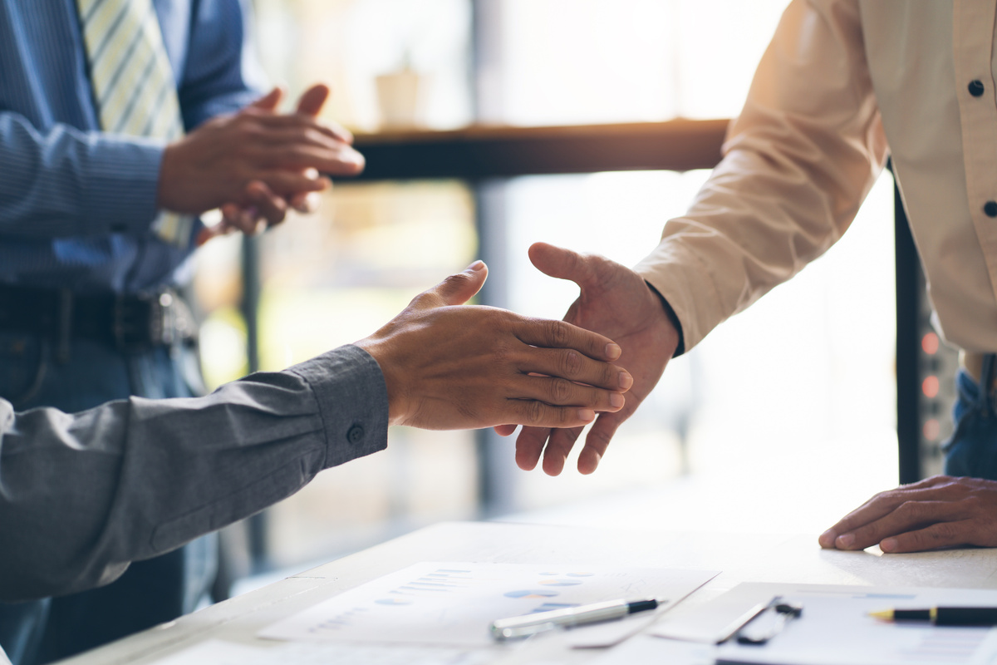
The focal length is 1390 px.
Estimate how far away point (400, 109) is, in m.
1.920
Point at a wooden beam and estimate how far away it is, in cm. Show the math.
Pixel: (542, 150)
Edge pixels: (365, 155), (721, 140)
Span in pixels = sqrt((721 - 365)^2 + (155 - 140)^2) = 356 px
Real span ≈ 43.0 cm
Distance from the camera = focal length * real span / span in pixels = 1390 * 43.0 / 356 = 167.9 cm
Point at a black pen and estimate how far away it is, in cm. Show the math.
Pixel: (569, 616)
Edge pixels: (492, 630), (665, 600)
Span in pixels = sqrt((665 - 492)^2 + (630 - 600)^2) = 176 px
Real span ≈ 11.6 cm
Distance from the camera = focal length * real span / span in pixels = 1390 * 11.6 / 176 = 91.6 cm
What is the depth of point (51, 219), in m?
1.491
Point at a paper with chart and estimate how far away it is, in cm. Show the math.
Pixel: (470, 598)
Edge pixels: (259, 634), (714, 574)
Span in pixels = sqrt((714 - 259)^2 + (634 - 574)^2) = 459 px
Real span ≈ 32.7 cm
Distance from the camera = focal length * real span / span in pixels = 1390 * 32.7 / 459 = 99.0 cm
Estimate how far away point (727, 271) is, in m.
1.380
